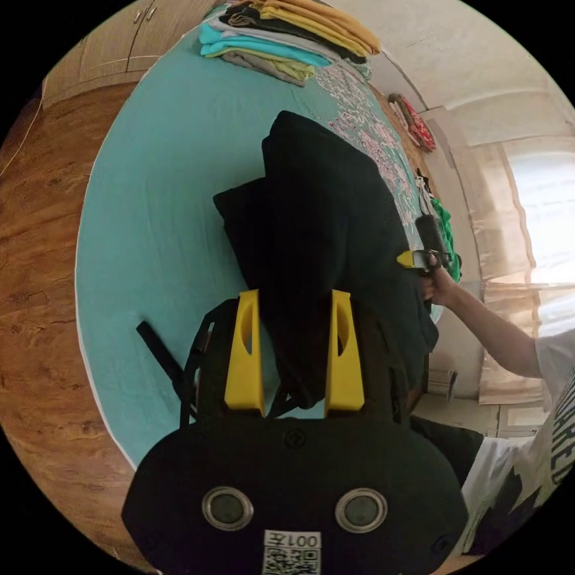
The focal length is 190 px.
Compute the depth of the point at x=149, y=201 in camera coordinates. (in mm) approximately 131 millimeters
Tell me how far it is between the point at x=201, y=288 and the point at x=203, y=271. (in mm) approximately 15 millimeters
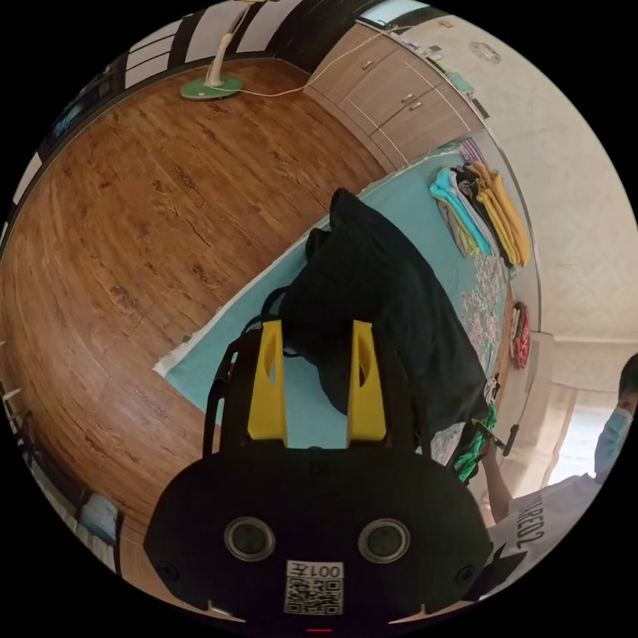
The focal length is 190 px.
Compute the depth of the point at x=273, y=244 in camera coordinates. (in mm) approximately 676 millimeters
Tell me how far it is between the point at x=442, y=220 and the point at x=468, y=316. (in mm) approximately 312 millimeters
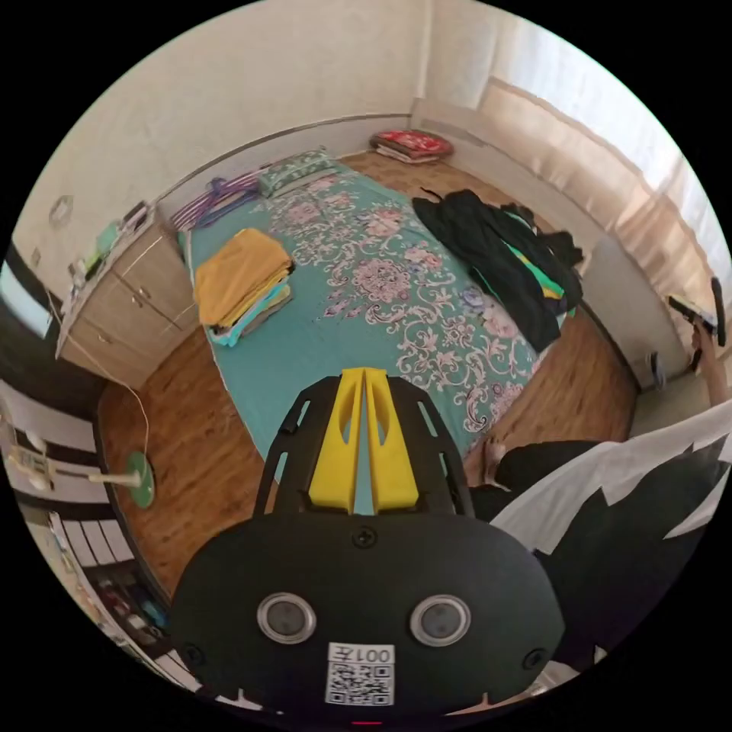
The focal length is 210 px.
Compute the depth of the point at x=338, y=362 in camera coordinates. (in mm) approximately 583 millimeters
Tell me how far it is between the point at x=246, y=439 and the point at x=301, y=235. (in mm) approximately 1006 millimeters
